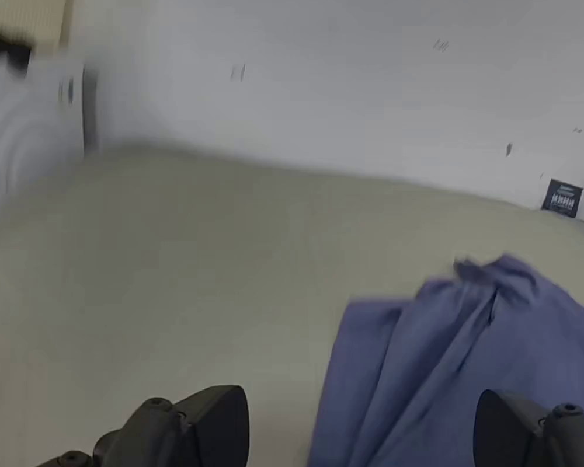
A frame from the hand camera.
estimated 3D distance, the point at (530, 206) to the point at (358, 362)	112.9 centimetres
estimated 3D distance, the point at (428, 182) to the point at (389, 119)	26.6 centimetres
estimated 3D distance, the point at (384, 308) to the point at (274, 282)	16.5 centimetres
